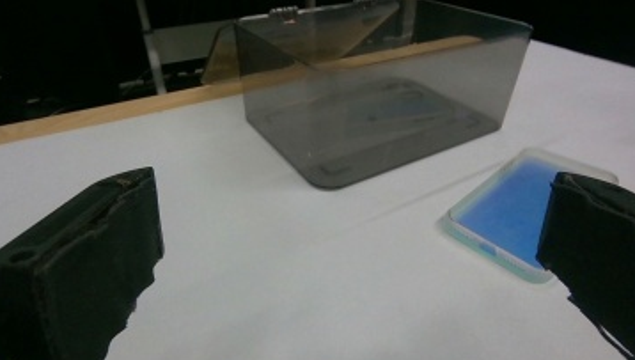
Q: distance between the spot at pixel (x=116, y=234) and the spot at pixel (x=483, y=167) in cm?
Around 32.1 cm, point to point.
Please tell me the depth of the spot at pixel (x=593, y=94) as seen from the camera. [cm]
46.2 cm, roughly.
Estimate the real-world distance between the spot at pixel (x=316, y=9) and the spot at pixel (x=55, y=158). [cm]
roughly 29.0 cm
